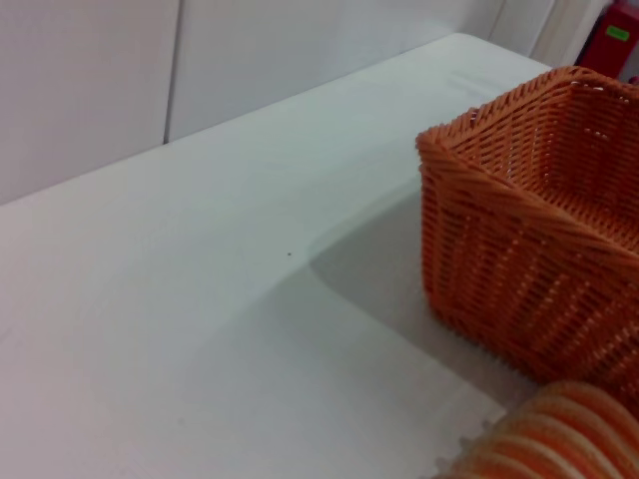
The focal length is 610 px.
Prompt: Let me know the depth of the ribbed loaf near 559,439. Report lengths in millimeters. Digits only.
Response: 226

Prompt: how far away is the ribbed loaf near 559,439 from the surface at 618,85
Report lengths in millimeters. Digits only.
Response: 328

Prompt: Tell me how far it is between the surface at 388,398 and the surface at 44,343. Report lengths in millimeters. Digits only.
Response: 153

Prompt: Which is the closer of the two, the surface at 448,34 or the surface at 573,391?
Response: surface at 573,391

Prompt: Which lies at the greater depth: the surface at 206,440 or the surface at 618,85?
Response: surface at 618,85

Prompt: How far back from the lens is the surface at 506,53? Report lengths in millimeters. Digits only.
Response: 835

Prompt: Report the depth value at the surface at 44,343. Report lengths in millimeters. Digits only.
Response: 259

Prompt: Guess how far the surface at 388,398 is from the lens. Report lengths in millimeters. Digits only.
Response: 281

